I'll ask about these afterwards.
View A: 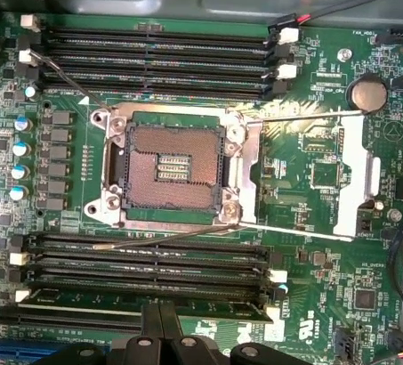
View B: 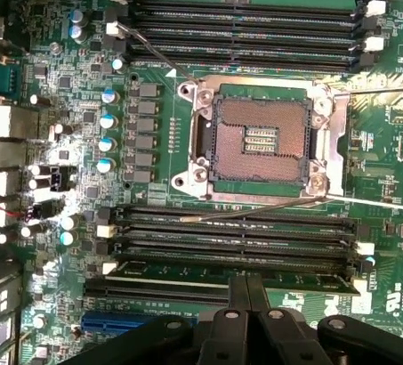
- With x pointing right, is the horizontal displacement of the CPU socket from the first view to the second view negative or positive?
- positive
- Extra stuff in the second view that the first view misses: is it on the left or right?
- left
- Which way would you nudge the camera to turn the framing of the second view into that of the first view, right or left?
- right
